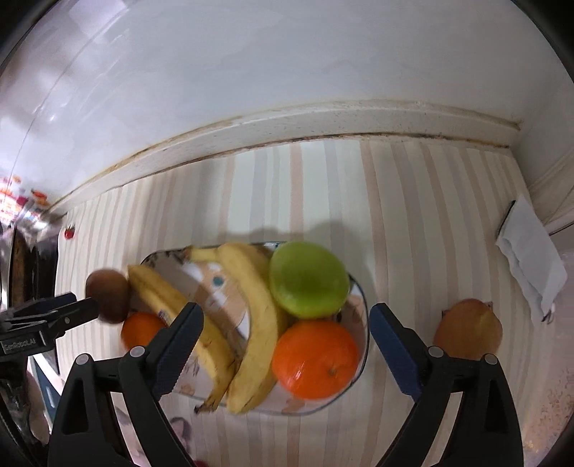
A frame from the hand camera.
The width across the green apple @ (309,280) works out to 5.8 cm.
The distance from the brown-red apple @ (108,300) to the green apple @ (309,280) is 19.8 cm.
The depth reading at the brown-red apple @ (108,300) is 16.7 cm.
